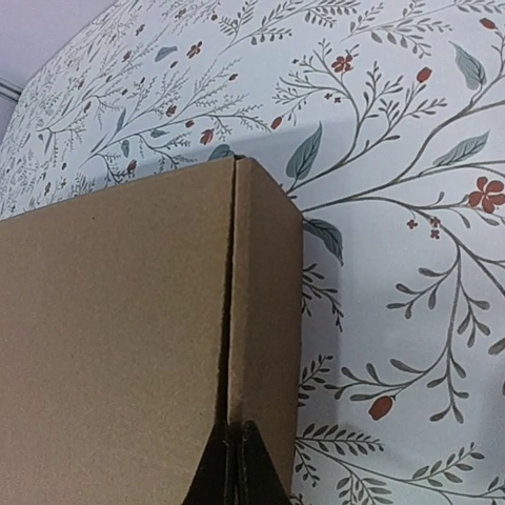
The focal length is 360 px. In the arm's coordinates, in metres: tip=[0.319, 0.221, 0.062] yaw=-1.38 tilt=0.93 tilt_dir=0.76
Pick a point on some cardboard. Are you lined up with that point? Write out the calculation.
Cardboard: at (125, 318)
Where the gripper would land if lowered straight down: (245, 432)
Offset right in the image ≈ -0.050 m
Offset up in the image ≈ 0.037 m
Image right, in the arm's axes = (cos(yaw), sin(yaw)) = (cos(-1.38), sin(-1.38)) = (0.190, -0.982)
Image up, in the arm's axes = (-sin(yaw), cos(yaw)) = (0.982, 0.190)
Move = offset right * image right + offset up * image up = -0.050 * (0.190, -0.982) + 0.037 * (0.982, 0.190) = (0.027, 0.056) m
New position = tip + move = (0.319, 0.221) + (0.027, 0.056) = (0.346, 0.277) m
Length of the move = sqrt(0.027^2 + 0.056^2) = 0.062 m
Lined up (within 0.02 m)? 0.062 >= 0.02, so no
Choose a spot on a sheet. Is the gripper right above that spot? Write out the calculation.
Sheet: at (408, 120)
Where the gripper would land if lowered straight down: (245, 432)
Offset right in the image ≈ 0.058 m
Offset up in the image ≈ 0.120 m
Image right, in the arm's axes = (cos(yaw), sin(yaw)) = (cos(-1.38), sin(-1.38)) = (0.190, -0.982)
Image up, in the arm's axes = (-sin(yaw), cos(yaw)) = (0.982, 0.190)
Move = offset right * image right + offset up * image up = 0.058 * (0.190, -0.982) + 0.120 * (0.982, 0.190) = (0.129, -0.034) m
New position = tip + move = (0.319, 0.221) + (0.129, -0.034) = (0.448, 0.187) m
Length of the move = sqrt(0.129^2 + (-0.034)^2) = 0.133 m
Lined up (within 0.02 m)? 0.133 >= 0.02, so no
